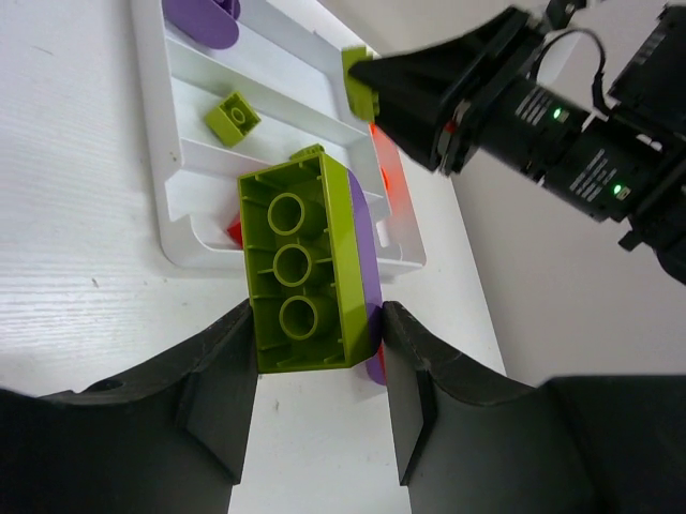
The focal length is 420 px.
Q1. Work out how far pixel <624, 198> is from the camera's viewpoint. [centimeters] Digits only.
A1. 26.2

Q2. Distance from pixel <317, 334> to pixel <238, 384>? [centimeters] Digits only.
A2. 2.9

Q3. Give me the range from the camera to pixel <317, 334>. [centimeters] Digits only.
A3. 12.9

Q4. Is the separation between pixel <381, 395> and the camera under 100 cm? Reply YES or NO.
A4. YES

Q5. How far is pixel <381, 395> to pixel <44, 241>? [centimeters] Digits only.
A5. 31.7

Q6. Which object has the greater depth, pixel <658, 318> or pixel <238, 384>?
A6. pixel <658, 318>

